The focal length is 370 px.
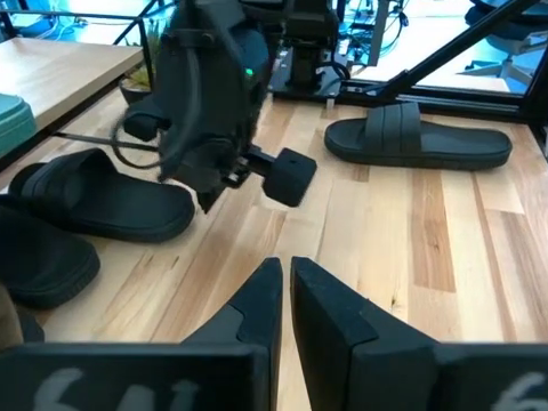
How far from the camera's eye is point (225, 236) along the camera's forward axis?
0.410m

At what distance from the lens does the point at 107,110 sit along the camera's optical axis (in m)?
0.638

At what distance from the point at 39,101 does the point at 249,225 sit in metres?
0.242

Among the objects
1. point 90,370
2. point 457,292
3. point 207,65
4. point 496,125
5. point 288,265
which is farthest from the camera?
point 496,125

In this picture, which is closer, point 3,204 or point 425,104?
point 3,204

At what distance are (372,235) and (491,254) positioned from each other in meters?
0.121

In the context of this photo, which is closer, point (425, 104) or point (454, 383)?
point (454, 383)

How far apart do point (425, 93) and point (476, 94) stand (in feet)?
0.277

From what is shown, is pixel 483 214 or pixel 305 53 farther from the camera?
pixel 305 53

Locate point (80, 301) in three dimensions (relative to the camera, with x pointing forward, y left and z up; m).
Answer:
(0.338, 0.183, -0.091)

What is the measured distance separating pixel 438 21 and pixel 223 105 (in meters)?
3.726

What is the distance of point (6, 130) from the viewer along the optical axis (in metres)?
0.241

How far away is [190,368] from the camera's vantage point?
0.034 metres

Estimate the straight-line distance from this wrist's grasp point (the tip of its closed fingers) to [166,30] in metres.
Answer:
0.176

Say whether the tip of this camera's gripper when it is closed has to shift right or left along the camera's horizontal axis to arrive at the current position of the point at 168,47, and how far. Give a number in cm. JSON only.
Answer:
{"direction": "left", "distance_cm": 6.7}

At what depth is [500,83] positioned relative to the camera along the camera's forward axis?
2.301 ft

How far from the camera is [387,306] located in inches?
13.54

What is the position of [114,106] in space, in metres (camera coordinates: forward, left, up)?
(0.650, 0.287, 0.178)

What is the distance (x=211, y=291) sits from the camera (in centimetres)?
35.2

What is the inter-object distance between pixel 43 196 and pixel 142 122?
16.1cm

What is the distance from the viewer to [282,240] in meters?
0.406

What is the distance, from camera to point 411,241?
0.408 m

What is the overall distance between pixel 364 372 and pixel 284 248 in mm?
343

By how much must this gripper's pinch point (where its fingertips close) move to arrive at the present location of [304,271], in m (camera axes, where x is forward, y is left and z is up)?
(-0.017, -0.003, 0.004)

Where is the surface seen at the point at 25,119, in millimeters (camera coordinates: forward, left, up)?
(254, 178, 62)

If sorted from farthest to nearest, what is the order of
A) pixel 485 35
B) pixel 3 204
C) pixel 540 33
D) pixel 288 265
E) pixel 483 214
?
pixel 540 33 → pixel 485 35 → pixel 483 214 → pixel 3 204 → pixel 288 265

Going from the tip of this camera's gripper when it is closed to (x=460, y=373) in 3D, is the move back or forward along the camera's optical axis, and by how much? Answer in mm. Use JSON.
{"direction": "back", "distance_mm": 74}
